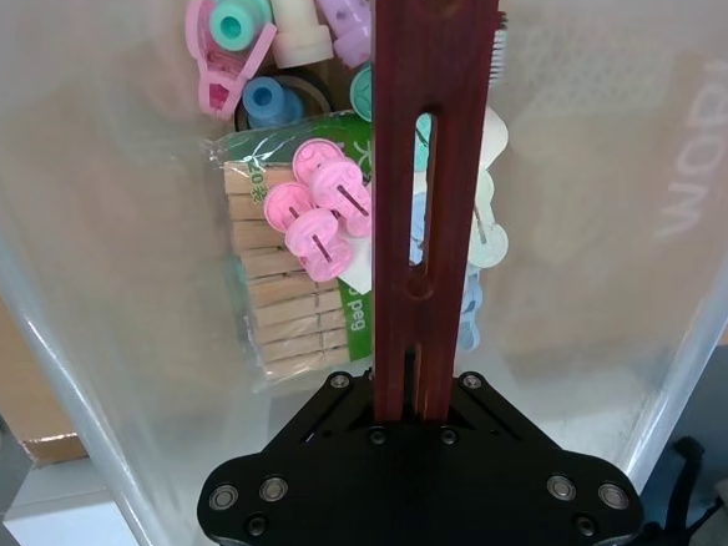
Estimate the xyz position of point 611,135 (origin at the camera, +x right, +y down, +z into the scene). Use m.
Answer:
(0.149, -0.083, 0.291)

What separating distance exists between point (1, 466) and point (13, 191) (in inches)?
38.65

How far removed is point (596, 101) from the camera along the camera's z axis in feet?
0.913

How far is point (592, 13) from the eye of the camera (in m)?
0.253

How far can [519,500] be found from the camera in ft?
0.345

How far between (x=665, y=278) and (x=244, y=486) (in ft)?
1.178

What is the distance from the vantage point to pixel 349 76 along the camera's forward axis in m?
0.237

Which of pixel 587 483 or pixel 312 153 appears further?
pixel 312 153

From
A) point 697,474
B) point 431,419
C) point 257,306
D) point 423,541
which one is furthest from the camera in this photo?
point 697,474

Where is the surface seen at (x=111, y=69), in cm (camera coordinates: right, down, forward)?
(-11.5, -9.3, 22.2)

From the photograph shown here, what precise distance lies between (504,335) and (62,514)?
0.343 metres

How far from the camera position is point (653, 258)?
350 mm

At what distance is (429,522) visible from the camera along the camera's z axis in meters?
0.101

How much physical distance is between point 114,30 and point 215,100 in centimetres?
5.0

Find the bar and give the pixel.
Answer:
(425,196)

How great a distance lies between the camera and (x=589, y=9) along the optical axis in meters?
0.252

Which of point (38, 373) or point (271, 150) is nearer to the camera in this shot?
point (271, 150)

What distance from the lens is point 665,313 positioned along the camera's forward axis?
38.1cm
